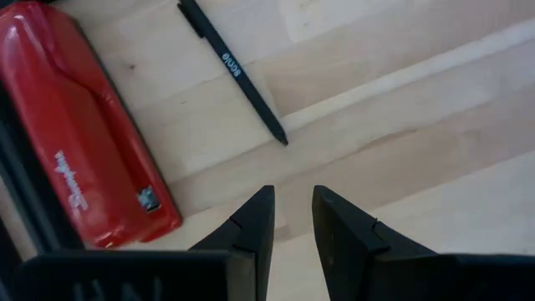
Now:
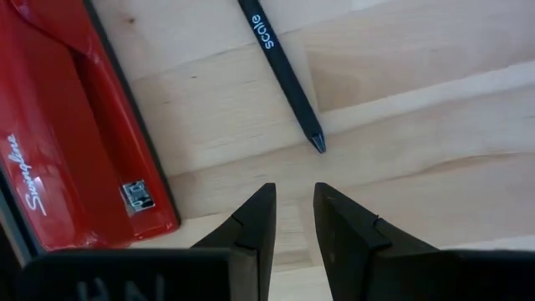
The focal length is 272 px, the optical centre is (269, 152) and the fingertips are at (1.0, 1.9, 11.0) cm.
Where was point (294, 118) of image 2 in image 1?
[263, 123]
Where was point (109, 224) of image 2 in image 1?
[131, 224]
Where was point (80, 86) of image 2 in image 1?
[101, 117]
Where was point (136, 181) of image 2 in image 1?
[147, 191]
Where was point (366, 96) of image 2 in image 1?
[312, 100]
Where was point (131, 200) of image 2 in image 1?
[144, 205]
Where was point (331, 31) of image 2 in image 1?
[280, 59]
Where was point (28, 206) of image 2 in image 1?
[71, 204]
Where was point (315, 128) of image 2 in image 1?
[278, 129]
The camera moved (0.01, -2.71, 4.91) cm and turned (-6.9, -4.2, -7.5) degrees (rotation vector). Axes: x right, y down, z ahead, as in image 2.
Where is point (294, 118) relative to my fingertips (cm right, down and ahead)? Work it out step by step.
In image 1: (263, 123)
Lens distortion: small
With the camera's turn undone = (263, 123) rotated by (6.9, 4.2, 7.5) degrees = (289, 90)
Disparity in y = 90 - 118 = -28 px
Pixels from centre = 90 - 152 = -62 px
Depth = (focal length * move down - pixels from centre * move ahead) / disparity = (272 * (-2.71) - (-62) * 4.91) / (-28) = (-737.12 - (-304.42)) / (-28) = -432.7 / (-28) = 15.5 cm
Right of the camera = (x - centre x) * depth / focal length = (294 - 269) * 15.5 / 272 = 1.4 cm
Down from the camera = (y - centre y) * depth / focal length = (118 - 152) * 15.5 / 272 = -1.9 cm
Offset = (right, down, depth) - fingertips = (1.4, -1.9, 15.5) - (1.0, 1.9, 11.0) = (0.4, -3.8, 4.5) cm
Is that point where the fingertips would close? no
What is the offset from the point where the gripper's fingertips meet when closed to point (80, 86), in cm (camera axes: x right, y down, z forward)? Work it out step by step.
In image 1: (101, 117)
Lens distortion: small
With the camera's turn undone = (101, 117) rotated by (6.9, 4.2, 7.5) degrees = (131, 65)
Disparity in x = 131 - 80 = 51 px
Pixels from centre = 131 - 269 = -138 px
Depth = (focal length * move right - pixels from centre * move ahead) / disparity = (272 * 0.01 - (-138) * 4.91) / 51 = (2.72 - (-677.58)) / 51 = 680.3 / 51 = 13.3 cm
Right of the camera: about -9.4 cm
Down from the camera: about -3.3 cm
Offset = (right, down, depth) - fingertips = (-9.4, -3.3, 13.3) - (1.0, 1.9, 11.0) = (-10.4, -5.2, 2.3) cm
Is that point where the fingertips would close? no
